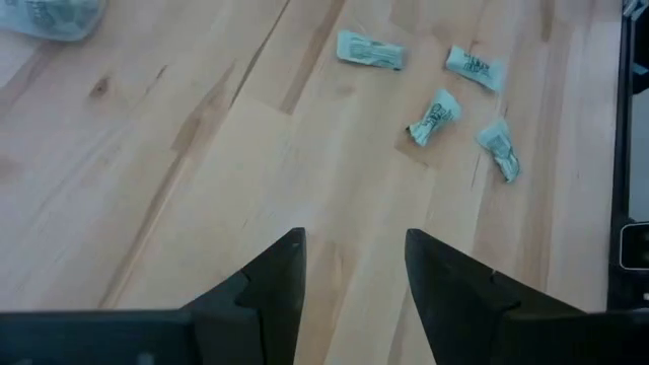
In camera coordinates, the spot at (389, 317) has a depth of 0.236 m.
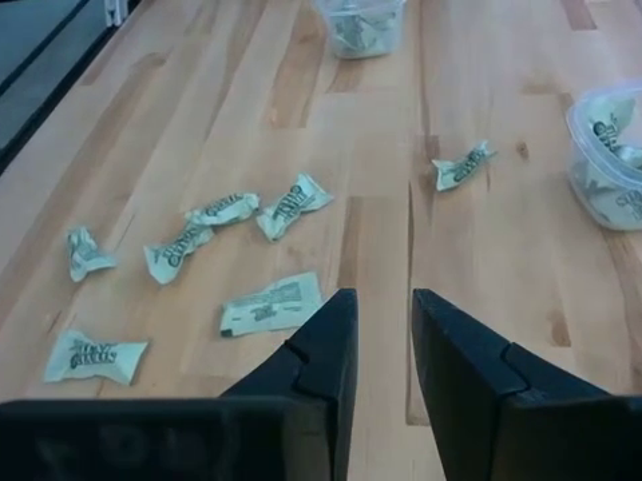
In camera coordinates, the spot at (258, 311) has a depth of 0.263 m.
